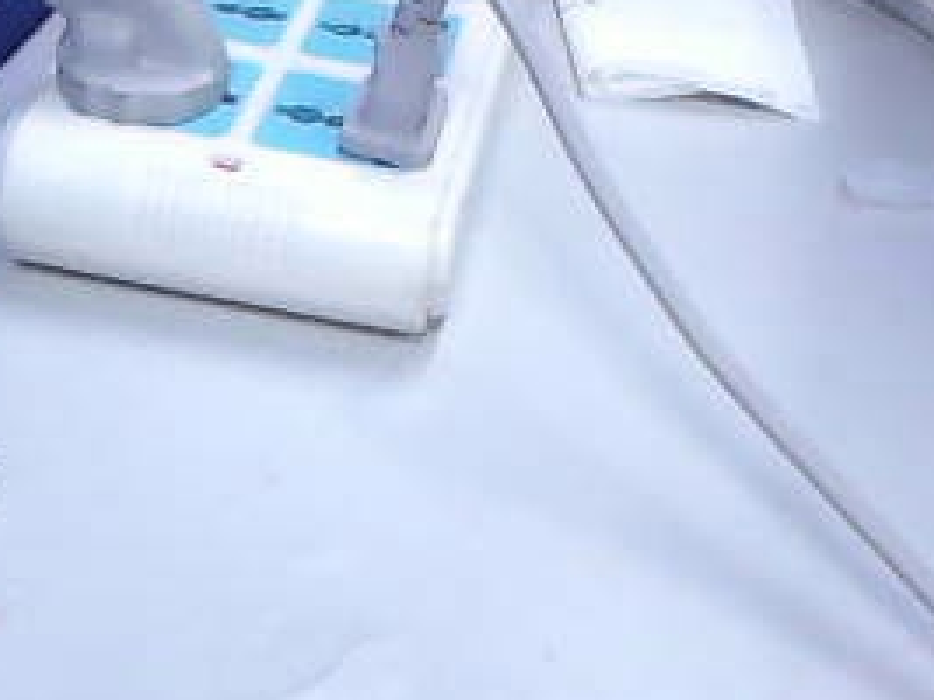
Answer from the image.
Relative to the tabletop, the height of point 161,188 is 28 millimetres.
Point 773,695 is 0 millimetres above the tabletop.
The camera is 218 millimetres above the tabletop.
